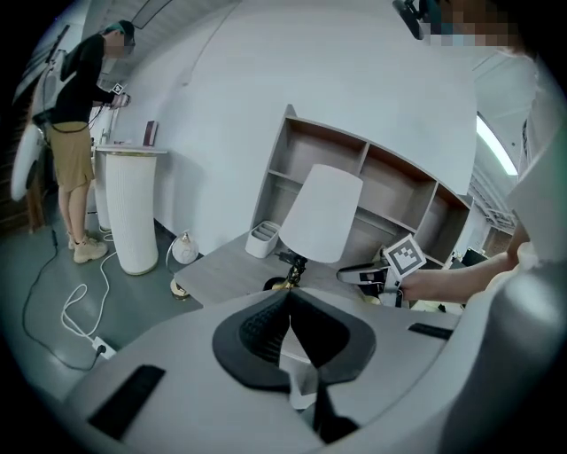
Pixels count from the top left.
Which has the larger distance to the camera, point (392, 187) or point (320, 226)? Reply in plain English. Between point (320, 226) and point (392, 187), the one that lies farther from the camera is point (392, 187).
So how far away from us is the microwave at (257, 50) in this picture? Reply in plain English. I don't see a microwave.
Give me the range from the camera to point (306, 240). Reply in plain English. Point (306, 240) is at a depth of 24.9 centimeters.
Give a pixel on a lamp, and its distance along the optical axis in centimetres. (320, 213), 24.1 centimeters
